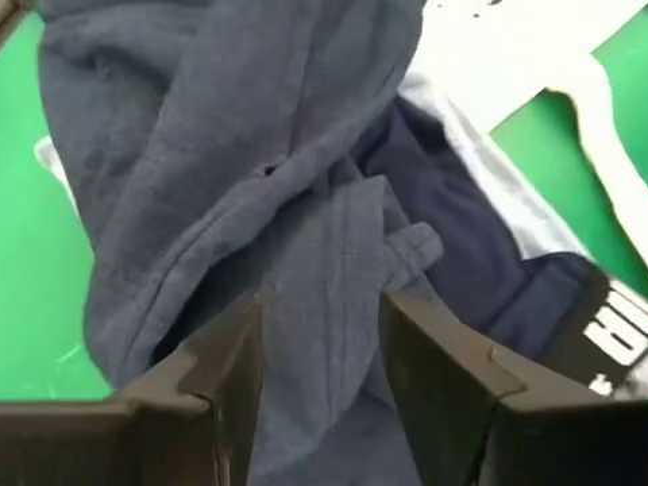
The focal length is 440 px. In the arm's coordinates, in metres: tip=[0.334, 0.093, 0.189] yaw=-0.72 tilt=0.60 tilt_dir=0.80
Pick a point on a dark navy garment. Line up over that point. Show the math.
Dark navy garment: at (510, 296)
Going straight down, the gripper lands at: (281, 339)
Gap right in the image ≈ 0.097 m
Gap up in the image ≈ 0.016 m
Image right, in the arm's axes = (cos(yaw), sin(yaw)) = (cos(-0.72), sin(-0.72)) = (0.752, -0.659)
Image up, in the arm's axes = (-sin(yaw), cos(yaw)) = (0.659, 0.752)
Move = gap right · image right + gap up · image up = 0.097 · (0.752, -0.659) + 0.016 · (0.659, 0.752) = (0.083, -0.052) m
Target = tip + move = (0.334, 0.093) + (0.083, -0.052) = (0.417, 0.041) m
Distance to move = √(0.083² + (-0.052)²) = 0.098 m
Lined up already (within 0.02 m)? 0.098 ≥ 0.02, so no
